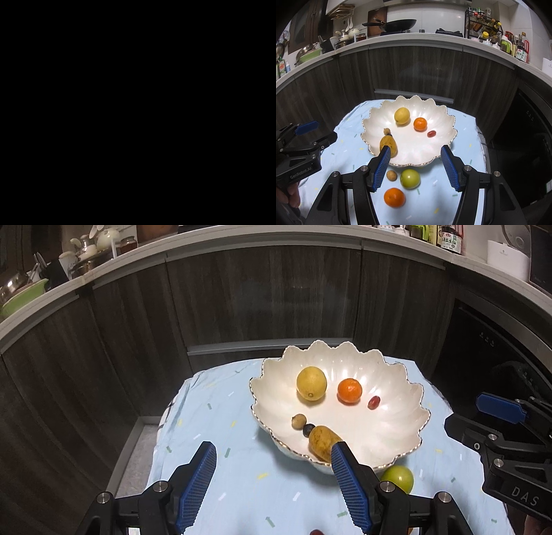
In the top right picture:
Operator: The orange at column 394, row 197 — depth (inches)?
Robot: Around 6.7 inches.
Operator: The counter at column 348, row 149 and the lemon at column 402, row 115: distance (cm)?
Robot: ~21.4 centimetres
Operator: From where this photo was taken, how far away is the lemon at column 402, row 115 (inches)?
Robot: The camera is 13.7 inches from the lemon at column 402, row 115.
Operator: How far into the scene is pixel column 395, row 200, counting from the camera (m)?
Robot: Depth: 0.166 metres.
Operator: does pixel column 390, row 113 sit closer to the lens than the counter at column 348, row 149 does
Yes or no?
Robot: no
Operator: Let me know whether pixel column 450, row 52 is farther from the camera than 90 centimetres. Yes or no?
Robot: no
